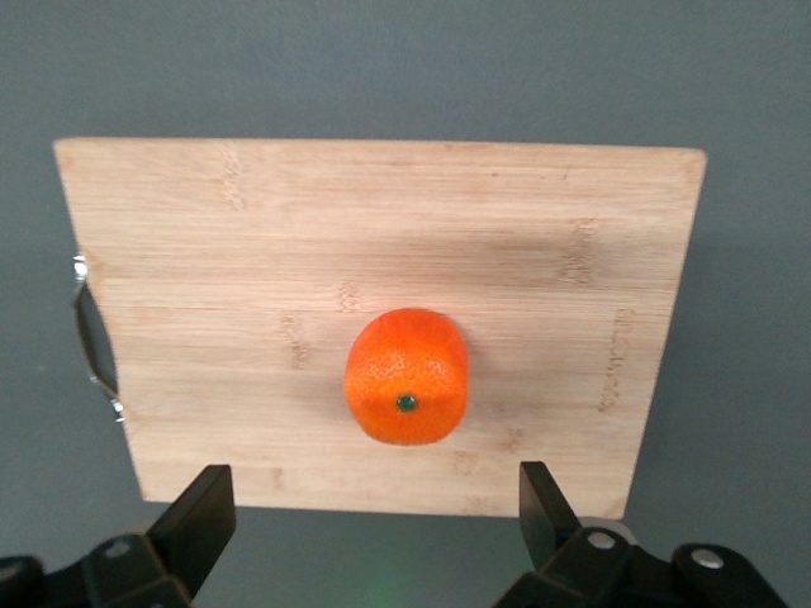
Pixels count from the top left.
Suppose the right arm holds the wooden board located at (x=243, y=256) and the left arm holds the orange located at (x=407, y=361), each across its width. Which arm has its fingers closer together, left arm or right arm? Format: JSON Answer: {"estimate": "left arm"}
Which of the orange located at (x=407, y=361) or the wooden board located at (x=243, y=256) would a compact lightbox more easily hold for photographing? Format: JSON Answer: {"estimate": "the orange"}
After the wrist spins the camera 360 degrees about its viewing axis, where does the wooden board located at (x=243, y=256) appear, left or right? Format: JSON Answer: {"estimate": "left"}
